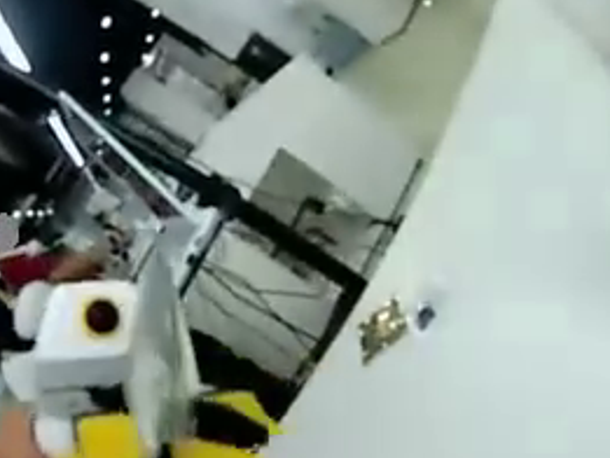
Q1. So is point (312, 50) further from the camera than 10 meters, would you say? True or false?
A1. false

Q2. For this image, determine the depth of point (260, 286). (Unit: m)
A2. 1.97 meters

Q3. Which sits in front relative to the camera, point (447, 318) or point (445, 47)?
A3. point (447, 318)

Q4. Where along the depth axis is point (68, 183), counting from the camera in m?
A4. 4.53 meters

Q5. distance point (68, 183) and point (312, 50)
(Unit: m)
A5. 2.77 meters

